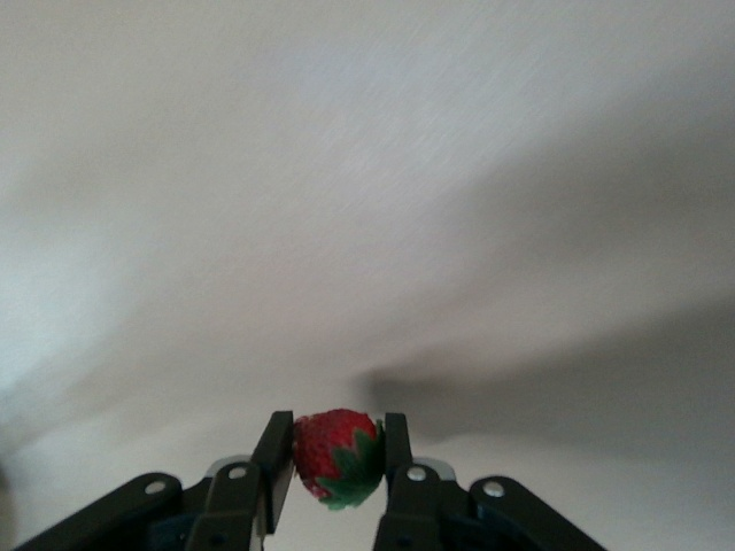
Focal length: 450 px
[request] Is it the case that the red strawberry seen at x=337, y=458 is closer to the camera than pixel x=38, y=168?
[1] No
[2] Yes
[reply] 2
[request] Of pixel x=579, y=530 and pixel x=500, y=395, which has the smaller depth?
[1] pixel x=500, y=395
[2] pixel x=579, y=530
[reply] 2
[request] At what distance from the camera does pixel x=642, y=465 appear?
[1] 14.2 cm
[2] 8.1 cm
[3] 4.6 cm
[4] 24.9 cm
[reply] 1
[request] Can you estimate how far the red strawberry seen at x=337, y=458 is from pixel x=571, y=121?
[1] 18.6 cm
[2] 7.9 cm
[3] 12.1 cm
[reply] 3
